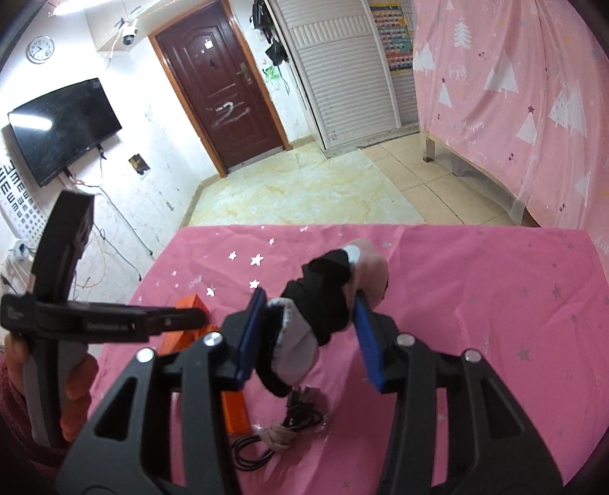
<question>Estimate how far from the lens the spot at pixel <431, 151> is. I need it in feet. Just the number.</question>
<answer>5.0</answer>
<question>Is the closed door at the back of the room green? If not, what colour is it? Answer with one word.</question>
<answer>Brown</answer>
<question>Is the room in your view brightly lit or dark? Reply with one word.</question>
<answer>Bright</answer>
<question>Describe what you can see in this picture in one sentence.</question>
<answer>My gripper jaws are over a pink star-patterned cloth with a bundle of black, white and pink fabric, some orange objects and a coiled dark cable, while a hand holds another gripper-like device at the left and a room with a door and a wall-mounted TV is behind.</answer>
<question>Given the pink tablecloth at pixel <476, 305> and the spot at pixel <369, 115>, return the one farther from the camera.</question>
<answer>spot at pixel <369, 115></answer>
